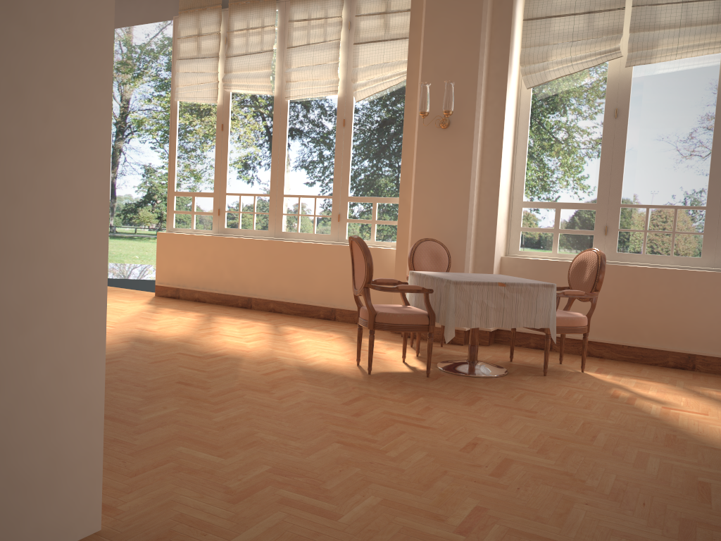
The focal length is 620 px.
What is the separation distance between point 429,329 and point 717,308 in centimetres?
243

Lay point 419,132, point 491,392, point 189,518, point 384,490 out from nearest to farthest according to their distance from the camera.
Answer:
point 189,518
point 384,490
point 491,392
point 419,132

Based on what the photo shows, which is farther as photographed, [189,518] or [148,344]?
[148,344]

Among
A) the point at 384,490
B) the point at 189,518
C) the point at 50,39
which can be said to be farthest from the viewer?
the point at 384,490

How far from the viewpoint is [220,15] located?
287 inches

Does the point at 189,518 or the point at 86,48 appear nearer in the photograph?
the point at 86,48

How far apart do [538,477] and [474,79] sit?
149 inches

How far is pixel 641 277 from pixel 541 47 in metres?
2.14

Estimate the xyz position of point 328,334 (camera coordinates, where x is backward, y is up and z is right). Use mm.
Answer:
(-5688, -518, -292)

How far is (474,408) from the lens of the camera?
352 cm

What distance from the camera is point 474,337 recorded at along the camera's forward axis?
451cm

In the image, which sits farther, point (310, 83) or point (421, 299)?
point (310, 83)

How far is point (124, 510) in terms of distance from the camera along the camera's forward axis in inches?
81.3

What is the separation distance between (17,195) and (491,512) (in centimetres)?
180

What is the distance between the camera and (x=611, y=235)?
5.36 metres

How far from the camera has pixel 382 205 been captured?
6.41m

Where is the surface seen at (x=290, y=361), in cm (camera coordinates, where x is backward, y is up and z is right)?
(-449, -60, -50)

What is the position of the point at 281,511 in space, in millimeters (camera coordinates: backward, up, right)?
(-2124, -792, -267)

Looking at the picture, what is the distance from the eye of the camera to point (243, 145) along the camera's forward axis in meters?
7.24

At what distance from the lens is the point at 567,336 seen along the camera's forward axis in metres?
5.41

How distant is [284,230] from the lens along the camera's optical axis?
7015 millimetres

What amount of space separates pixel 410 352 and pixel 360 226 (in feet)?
6.29

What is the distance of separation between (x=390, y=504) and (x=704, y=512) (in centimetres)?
117
